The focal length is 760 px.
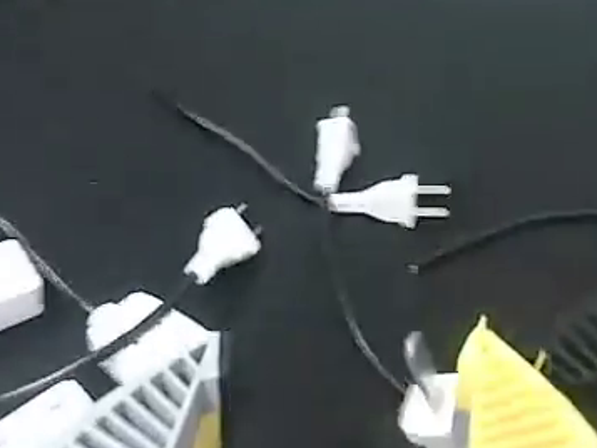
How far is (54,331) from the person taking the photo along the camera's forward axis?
0.302 metres

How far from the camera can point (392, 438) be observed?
0.947ft

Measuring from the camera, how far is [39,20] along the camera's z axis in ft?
1.432

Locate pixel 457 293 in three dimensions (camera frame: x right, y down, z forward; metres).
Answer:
(0.070, 0.030, 0.338)

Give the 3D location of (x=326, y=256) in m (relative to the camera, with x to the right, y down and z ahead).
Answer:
(0.013, 0.015, 0.344)

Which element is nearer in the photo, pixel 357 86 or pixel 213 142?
pixel 213 142

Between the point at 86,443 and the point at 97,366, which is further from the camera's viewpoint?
the point at 97,366

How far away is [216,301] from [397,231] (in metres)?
0.095

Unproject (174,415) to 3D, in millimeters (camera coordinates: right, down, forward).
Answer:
(-17, 26, 102)

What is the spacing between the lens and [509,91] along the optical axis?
44.2 cm

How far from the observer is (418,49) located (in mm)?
460

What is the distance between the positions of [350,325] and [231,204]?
83mm

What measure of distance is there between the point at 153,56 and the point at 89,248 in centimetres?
14.3

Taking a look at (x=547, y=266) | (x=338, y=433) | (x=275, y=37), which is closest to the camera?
(x=338, y=433)

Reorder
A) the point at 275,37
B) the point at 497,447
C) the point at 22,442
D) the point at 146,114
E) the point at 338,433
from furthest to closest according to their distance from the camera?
the point at 275,37 → the point at 146,114 → the point at 338,433 → the point at 22,442 → the point at 497,447

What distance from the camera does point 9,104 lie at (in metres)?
0.387

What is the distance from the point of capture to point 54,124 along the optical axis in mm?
381

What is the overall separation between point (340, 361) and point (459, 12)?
0.280 metres

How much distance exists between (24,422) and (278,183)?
167 mm

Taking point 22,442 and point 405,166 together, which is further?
point 405,166

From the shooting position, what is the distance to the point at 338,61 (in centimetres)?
44.3

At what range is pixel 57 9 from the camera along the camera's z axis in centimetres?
44.6

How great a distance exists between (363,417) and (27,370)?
0.427ft
